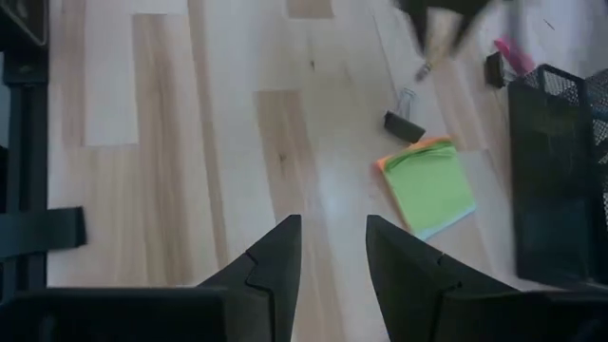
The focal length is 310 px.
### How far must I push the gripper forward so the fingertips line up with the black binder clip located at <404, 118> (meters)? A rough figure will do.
0.17 m

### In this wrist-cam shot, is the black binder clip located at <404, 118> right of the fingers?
yes

